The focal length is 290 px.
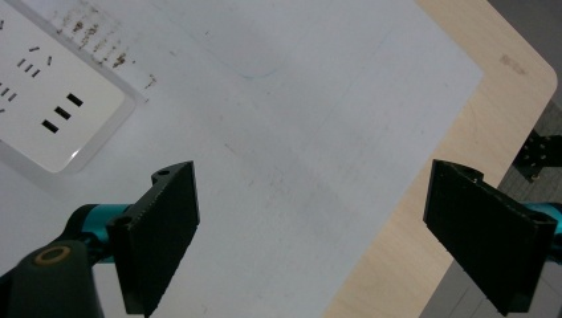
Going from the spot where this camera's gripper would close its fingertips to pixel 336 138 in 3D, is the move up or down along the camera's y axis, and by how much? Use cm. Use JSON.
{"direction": "up", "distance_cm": 3.1}

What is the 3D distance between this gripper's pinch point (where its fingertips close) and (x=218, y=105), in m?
0.193

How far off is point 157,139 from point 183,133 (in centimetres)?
2.5

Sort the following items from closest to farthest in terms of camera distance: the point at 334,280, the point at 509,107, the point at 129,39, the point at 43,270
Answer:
the point at 43,270, the point at 129,39, the point at 334,280, the point at 509,107

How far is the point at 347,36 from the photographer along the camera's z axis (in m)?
0.312

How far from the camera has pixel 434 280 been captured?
0.336 metres

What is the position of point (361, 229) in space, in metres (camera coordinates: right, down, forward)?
(0.087, 0.075, 0.306)

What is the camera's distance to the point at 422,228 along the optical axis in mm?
333

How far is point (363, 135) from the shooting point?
0.311m

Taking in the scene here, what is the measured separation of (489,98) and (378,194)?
20.1cm

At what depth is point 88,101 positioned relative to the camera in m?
0.231

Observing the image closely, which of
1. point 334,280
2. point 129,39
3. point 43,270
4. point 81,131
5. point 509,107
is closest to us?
point 43,270

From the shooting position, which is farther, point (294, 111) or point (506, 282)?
point (294, 111)

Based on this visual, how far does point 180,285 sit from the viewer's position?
0.269 m

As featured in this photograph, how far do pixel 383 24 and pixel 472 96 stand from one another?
0.480 feet

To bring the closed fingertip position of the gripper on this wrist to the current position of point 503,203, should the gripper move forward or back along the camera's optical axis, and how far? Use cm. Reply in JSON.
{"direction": "back", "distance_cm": 4.2}

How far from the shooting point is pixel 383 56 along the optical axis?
320 millimetres

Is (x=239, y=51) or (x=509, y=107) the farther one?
(x=509, y=107)

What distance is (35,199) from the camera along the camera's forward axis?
0.248 metres

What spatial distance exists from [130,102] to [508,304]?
273mm

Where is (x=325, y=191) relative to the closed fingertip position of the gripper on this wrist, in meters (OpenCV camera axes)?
(0.038, 0.025, 0.188)

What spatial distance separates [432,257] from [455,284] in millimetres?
872

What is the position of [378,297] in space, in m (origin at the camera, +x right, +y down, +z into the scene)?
(0.110, 0.154, 0.319)

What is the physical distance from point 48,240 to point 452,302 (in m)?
1.198

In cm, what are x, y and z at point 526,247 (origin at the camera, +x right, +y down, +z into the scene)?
(5.6, 2.0, 6.4)

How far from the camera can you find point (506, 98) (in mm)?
366

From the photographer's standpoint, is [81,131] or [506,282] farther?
[81,131]
